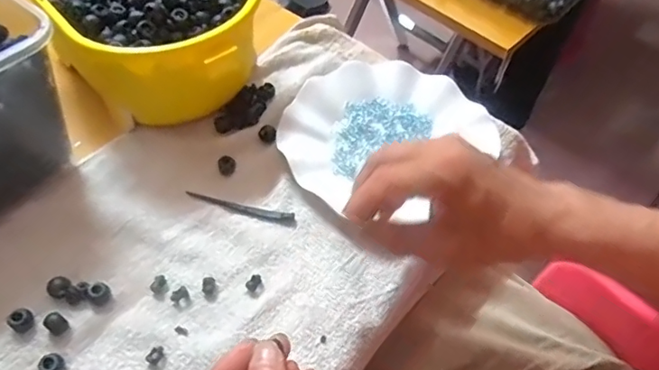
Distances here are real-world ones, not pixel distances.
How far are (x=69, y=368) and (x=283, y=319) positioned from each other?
14.5cm

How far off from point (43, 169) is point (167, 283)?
13.6cm

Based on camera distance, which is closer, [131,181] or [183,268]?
[183,268]

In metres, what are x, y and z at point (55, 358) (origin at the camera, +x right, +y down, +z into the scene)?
(-0.182, 0.115, 0.356)

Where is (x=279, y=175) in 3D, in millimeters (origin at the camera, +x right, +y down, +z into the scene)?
(-43, -8, 461)

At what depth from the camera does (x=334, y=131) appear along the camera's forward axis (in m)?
0.491

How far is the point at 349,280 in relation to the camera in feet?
1.321

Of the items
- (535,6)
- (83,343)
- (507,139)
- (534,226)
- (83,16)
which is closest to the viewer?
(534,226)

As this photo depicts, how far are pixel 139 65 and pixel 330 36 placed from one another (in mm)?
232

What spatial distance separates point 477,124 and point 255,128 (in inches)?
7.96

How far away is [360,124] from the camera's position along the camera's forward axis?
49.5 cm

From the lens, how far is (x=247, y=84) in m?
0.521

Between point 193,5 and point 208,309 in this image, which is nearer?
point 208,309

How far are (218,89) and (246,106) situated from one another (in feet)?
0.192

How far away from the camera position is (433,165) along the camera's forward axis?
314 millimetres

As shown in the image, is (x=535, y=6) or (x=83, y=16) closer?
(x=83, y=16)

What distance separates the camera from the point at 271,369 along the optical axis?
29.1cm

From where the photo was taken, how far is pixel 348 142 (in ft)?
1.583

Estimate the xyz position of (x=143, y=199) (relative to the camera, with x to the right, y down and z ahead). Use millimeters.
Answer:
(-151, 12, 437)

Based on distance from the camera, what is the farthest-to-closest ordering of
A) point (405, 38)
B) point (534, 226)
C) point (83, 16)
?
point (405, 38), point (83, 16), point (534, 226)

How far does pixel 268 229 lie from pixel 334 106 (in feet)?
0.467

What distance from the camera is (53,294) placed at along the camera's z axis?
385mm

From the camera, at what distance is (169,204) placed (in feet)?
1.428
